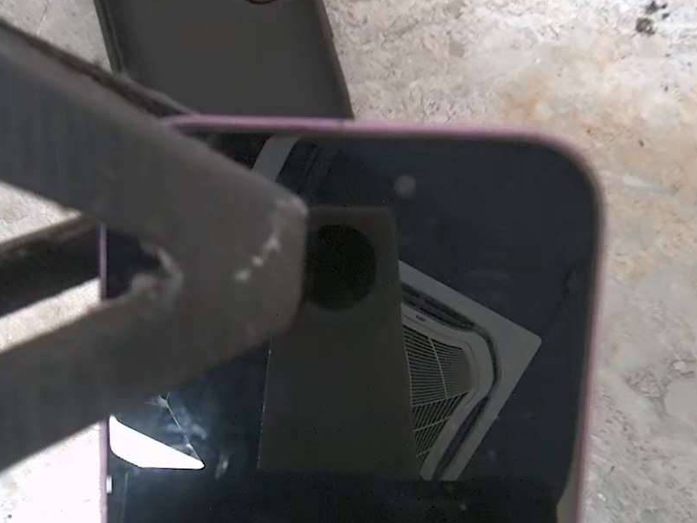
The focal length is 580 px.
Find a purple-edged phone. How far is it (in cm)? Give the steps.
Location: (343, 492)
Opposite edges: (107, 461), (578, 491)
Apparent size = √((578 - 107)² + (491 - 461)²) = 472 px
Real size ≈ 6.7 cm
Distance from the camera = focal length × real size / apparent size = 580 × 6.7 / 472 = 8.2 cm
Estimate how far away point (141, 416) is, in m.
0.083
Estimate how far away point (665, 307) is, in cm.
18.1
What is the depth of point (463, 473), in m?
0.082
